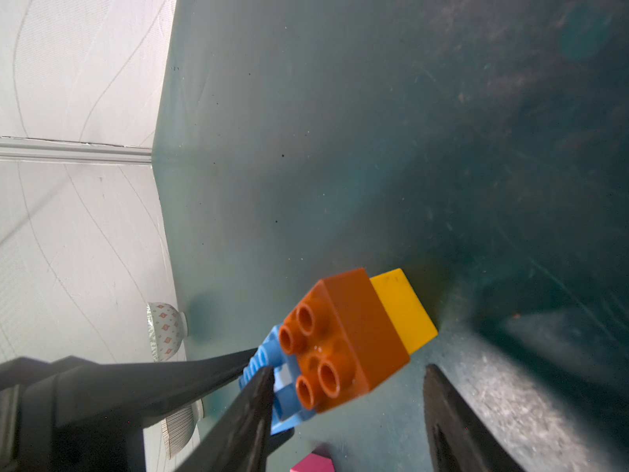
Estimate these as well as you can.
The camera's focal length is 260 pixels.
Question: Say which is more distant from the camera: the yellow brick located at 403,310 or pixel 289,77.
Answer: pixel 289,77

Question: I want to know how far pixel 77,165 is from the camera. In m, please. Leave out the unit.
Answer: 0.713

Question: I'd like to know which is nearer the camera: pixel 28,367 or pixel 280,56.
Answer: pixel 28,367

